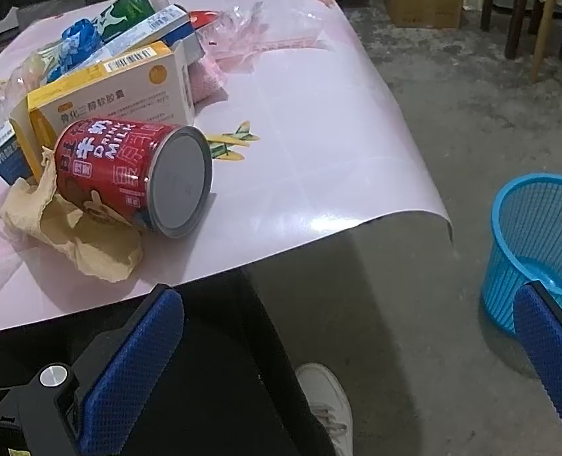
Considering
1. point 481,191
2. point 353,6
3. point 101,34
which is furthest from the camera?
point 353,6

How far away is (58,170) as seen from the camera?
0.220 meters

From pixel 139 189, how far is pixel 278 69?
0.220 metres

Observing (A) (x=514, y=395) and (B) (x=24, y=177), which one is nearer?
(B) (x=24, y=177)

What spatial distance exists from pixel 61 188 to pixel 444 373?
60.1 cm

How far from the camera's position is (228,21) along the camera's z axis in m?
0.442

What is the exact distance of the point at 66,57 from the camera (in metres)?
0.273

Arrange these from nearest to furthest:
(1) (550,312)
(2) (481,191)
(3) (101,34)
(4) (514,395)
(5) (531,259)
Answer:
(1) (550,312), (3) (101,34), (4) (514,395), (5) (531,259), (2) (481,191)

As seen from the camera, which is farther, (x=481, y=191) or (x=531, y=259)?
(x=481, y=191)

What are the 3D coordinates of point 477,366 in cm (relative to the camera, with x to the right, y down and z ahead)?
(31.4, 24.0, 59.5)

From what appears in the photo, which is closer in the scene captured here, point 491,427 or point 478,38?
point 491,427

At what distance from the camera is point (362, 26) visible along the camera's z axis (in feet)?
4.768

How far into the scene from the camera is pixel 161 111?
11.26 inches

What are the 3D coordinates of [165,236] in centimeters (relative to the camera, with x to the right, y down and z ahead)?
(-6.5, 0.6, 22.4)

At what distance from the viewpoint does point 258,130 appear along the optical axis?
301mm

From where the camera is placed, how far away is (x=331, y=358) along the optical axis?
64.5 centimetres

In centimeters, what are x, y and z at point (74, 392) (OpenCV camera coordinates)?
(-4.5, 3.6, 7.4)

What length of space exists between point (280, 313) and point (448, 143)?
61.2cm

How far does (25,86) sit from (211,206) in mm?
232

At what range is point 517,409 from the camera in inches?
20.91

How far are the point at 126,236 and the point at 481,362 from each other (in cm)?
59.6

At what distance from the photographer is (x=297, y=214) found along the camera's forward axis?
24.5 centimetres

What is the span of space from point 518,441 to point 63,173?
673 mm
